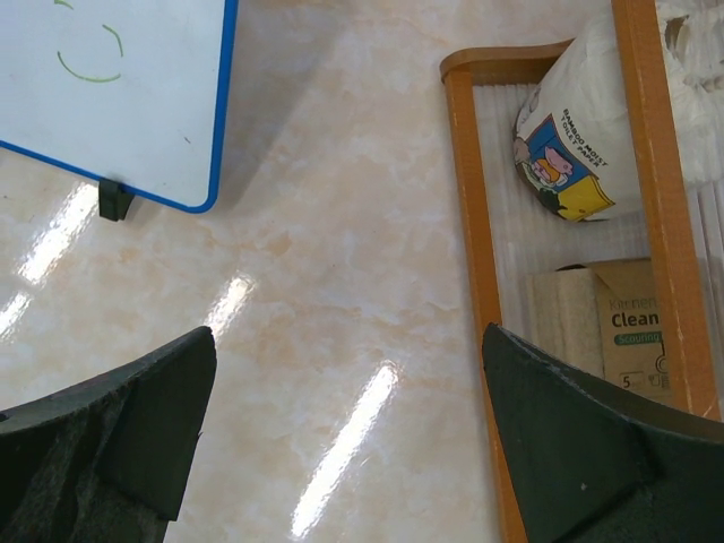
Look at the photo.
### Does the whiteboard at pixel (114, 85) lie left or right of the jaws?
Left.

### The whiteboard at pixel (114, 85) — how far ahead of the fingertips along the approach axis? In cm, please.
About 17.4 cm.

